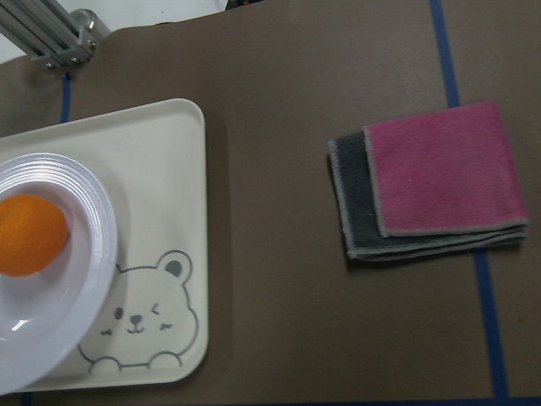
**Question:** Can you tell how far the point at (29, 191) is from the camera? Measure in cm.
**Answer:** 40.8 cm

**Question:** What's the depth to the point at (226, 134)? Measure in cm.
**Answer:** 39.3 cm

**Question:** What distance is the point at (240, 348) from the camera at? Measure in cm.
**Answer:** 33.2 cm

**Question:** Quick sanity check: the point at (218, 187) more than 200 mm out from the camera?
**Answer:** yep

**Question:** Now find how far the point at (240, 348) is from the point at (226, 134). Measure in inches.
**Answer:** 7.7 in

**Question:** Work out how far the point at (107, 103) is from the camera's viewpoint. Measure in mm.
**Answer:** 430 mm

